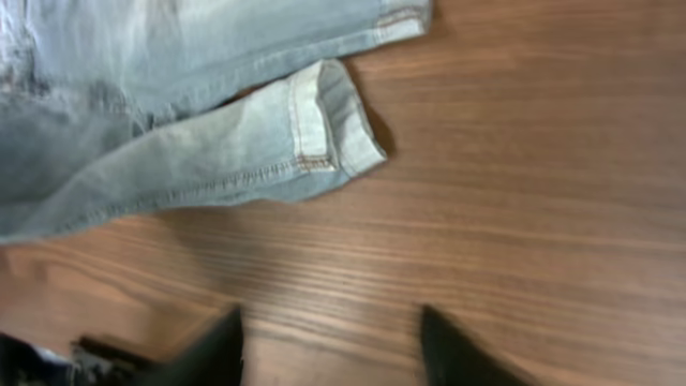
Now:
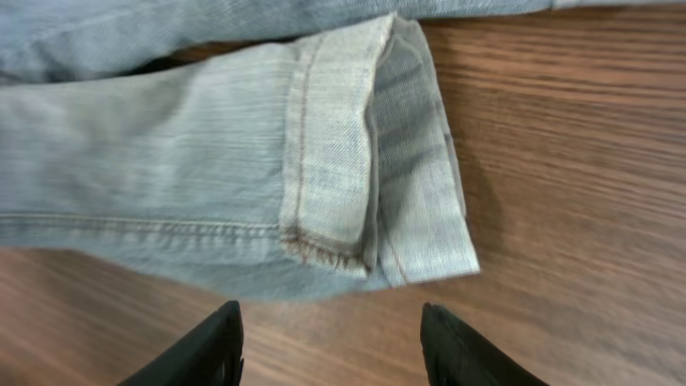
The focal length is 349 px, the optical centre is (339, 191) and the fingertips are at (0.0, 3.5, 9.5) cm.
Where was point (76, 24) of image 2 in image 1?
[190, 91]
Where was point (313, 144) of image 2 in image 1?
[301, 118]
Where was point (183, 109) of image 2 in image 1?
[243, 120]
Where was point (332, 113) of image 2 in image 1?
[306, 103]
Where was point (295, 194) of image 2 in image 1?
[298, 141]
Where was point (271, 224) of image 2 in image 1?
[291, 158]
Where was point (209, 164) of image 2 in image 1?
[260, 141]
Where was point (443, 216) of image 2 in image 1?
[359, 137]
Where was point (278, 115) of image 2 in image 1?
[285, 110]
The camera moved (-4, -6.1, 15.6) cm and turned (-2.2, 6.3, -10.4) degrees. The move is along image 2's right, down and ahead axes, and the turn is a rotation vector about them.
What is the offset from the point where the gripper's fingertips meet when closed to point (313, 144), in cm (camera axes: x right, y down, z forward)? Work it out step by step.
Match in image 1: (301, 118)
Lens distortion: small
Corrected for the turn = (301, 118) rotated by (2.2, -6.3, 10.4) degrees = (277, 93)
Disparity in y = 93 - 144 = -51 px
Pixels from centre = 93 - 191 = -98 px
Depth = (focal length · move down - pixels from centre · move ahead) / disparity = (349 · (-6.1) - (-98) · 15.6) / (-51) = (-2128.9 - (-1528.8)) / (-51) = -600.1 / (-51) = 11.8 cm
Right of the camera = (x - centre x) · depth / focal length = (313 - 339) · 11.8 / 349 = -0.9 cm
Down from the camera = (y - centre y) · depth / focal length = (144 - 191) · 11.8 / 349 = -1.6 cm
Offset = (right, down, depth) - fingertips = (-0.9, -1.6, 11.8) - (0.0, 3.5, 9.5) = (-0.9, -5.1, 2.3) cm
Between the fingers? no
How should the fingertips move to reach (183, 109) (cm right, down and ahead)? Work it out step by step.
Match in image 1: (243, 120)
Lens distortion: small
Corrected for the turn = (243, 120) rotated by (2.2, -6.3, 10.4) degrees = (216, 83)
Disparity in x = 216 - 183 = 33 px
Pixels from centre = 216 - 339 = -123 px
Depth = (focal length · move right - pixels from centre · move ahead) / disparity = (349 · (-4) - (-123) · 15.6) / 33 = (-1396 - (-1918.8)) / 33 = 522.8 / 33 = 15.8 cm
Right of the camera = (x - centre x) · depth / focal length = (183 - 339) · 15.8 / 349 = -7.1 cm
Down from the camera = (y - centre y) · depth / focal length = (109 - 191) · 15.8 / 349 = -3.7 cm
Offset = (right, down, depth) - fingertips = (-7.1, -3.7, 15.8) - (0.0, 3.5, 9.5) = (-7.1, -7.2, 6.3) cm
Between the fingers? no
